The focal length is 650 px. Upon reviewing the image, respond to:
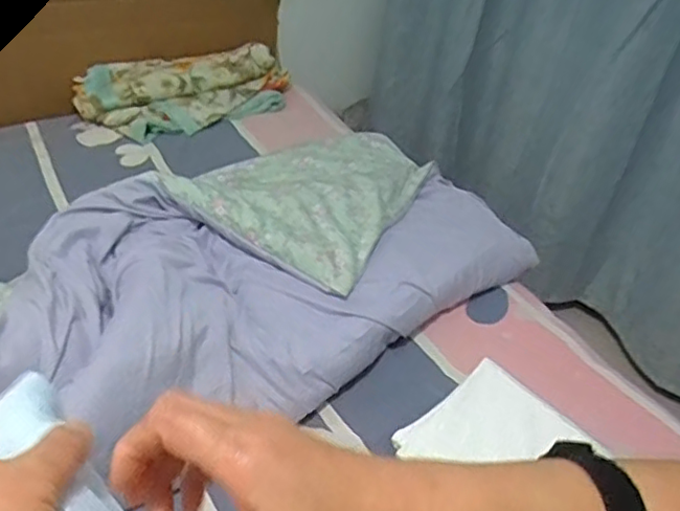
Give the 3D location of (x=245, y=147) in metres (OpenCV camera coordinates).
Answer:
(-0.231, -0.265, 1.589)

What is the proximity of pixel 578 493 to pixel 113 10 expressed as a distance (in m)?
1.723

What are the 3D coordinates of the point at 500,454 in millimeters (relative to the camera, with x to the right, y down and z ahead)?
(220, 273, 891)

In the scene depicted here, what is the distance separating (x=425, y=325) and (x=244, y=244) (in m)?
0.367

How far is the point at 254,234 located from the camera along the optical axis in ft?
3.900

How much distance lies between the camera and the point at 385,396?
1.094 meters

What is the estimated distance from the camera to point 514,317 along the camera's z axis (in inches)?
49.52

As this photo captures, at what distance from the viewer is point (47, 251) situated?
105.7cm

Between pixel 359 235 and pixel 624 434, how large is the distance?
0.583 metres

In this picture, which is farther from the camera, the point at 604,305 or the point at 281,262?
the point at 604,305

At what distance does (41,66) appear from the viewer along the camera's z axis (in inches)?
65.64

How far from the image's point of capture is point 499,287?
1293 mm

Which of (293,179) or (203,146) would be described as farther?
(203,146)

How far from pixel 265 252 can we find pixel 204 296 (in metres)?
0.196

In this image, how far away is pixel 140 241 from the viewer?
1.150m

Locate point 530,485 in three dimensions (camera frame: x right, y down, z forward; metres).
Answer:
(0.088, 0.106, 0.299)

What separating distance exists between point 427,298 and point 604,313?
0.896 metres

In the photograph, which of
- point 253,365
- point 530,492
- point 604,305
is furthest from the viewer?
point 604,305

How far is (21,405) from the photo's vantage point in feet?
1.007

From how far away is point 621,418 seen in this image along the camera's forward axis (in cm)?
114.0

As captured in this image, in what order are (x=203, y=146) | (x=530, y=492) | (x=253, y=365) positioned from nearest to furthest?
1. (x=530, y=492)
2. (x=253, y=365)
3. (x=203, y=146)

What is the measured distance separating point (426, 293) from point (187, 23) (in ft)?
3.596

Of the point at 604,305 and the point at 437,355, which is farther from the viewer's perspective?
the point at 604,305
